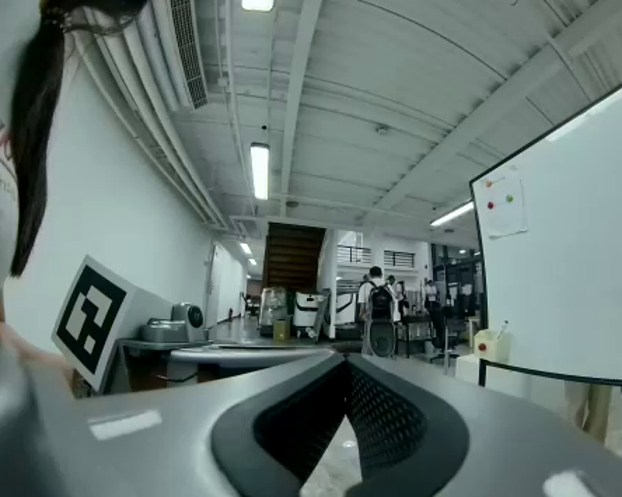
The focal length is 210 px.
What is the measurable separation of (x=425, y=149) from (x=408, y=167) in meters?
0.386

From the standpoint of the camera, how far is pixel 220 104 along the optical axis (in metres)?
1.775

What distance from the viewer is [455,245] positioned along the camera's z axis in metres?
3.827

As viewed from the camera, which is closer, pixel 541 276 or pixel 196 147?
pixel 541 276

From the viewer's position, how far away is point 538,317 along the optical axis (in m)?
0.434

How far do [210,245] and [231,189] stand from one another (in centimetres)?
164.1

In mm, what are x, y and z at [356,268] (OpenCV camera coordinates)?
(898, 390, 4117)

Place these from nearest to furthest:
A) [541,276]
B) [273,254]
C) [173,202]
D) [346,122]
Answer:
[541,276] → [346,122] → [173,202] → [273,254]

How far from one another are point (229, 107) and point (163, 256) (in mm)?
2106

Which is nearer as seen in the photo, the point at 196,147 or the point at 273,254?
the point at 196,147

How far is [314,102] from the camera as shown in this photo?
1.745 metres

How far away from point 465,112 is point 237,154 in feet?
8.360

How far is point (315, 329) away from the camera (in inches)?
150.64

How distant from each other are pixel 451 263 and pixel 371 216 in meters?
2.152

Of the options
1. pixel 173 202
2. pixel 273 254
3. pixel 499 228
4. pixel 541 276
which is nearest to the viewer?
pixel 541 276

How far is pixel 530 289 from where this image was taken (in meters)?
0.485

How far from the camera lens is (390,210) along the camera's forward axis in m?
3.525

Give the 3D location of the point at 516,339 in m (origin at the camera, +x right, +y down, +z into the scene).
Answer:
(0.729, 0.332, 0.504)

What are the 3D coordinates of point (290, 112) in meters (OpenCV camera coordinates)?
(-0.202, -1.135, 1.640)

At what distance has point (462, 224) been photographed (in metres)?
3.518

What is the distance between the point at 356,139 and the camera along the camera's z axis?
2139mm

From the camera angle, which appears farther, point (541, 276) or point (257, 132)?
point (257, 132)

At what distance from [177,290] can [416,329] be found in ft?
13.945
